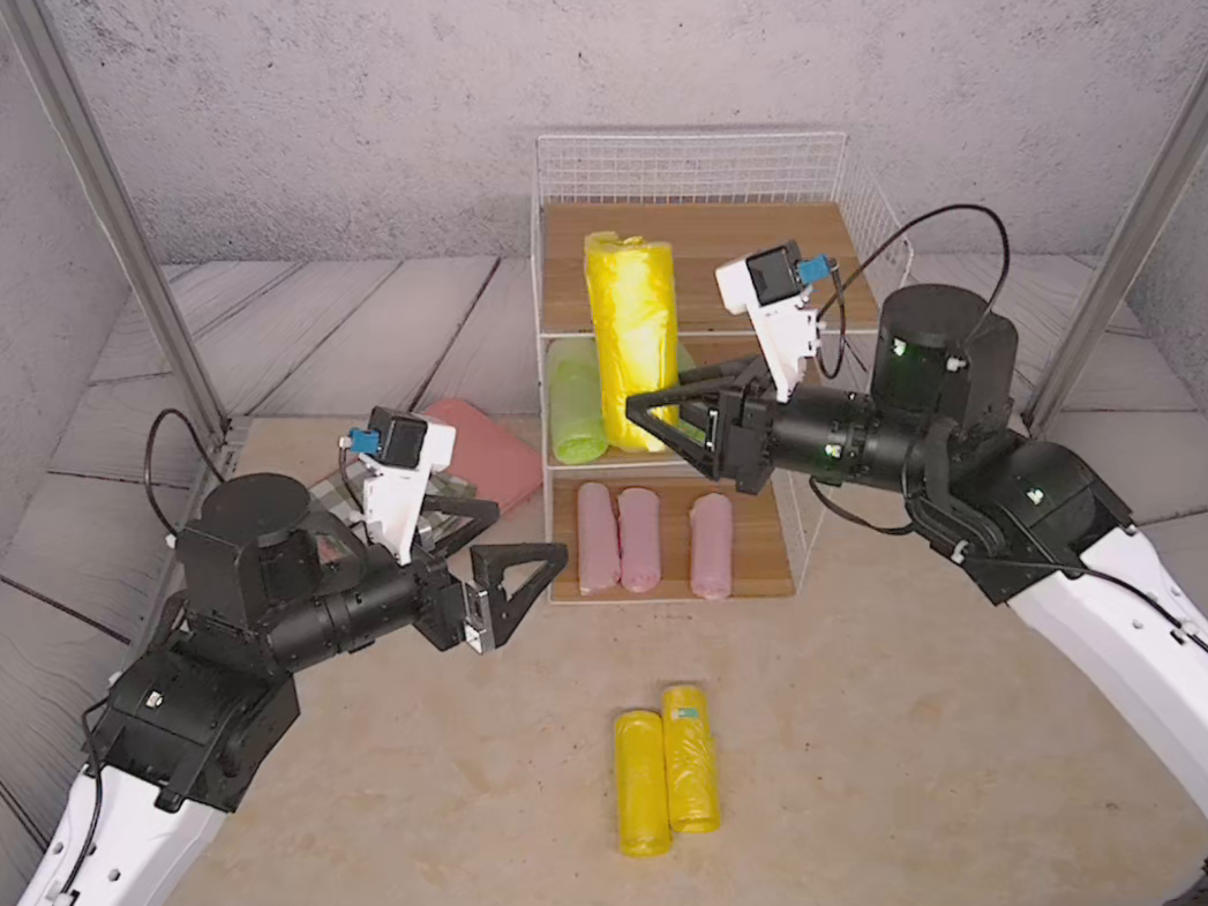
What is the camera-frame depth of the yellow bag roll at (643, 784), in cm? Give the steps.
True size ~ 14.1 cm
Opposite edges: (640, 708), (646, 859)
Size in the image = sqrt((646 - 640)**2 + (859 - 708)**2) = 151 px
Focal length ~ 870 px
Depth = focal length * true size / size in the image = 870 * 14.1 / 151 = 81.2 cm
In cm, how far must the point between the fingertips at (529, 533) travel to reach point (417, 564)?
10.8
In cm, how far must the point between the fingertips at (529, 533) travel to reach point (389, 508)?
11.6
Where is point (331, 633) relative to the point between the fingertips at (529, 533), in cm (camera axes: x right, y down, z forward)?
-11.2, 5.4, -9.9
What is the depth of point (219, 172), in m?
0.993
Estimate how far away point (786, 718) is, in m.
0.947
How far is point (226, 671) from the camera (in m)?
0.496
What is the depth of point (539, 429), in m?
0.826
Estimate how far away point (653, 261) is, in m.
0.554
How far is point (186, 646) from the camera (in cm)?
49.6
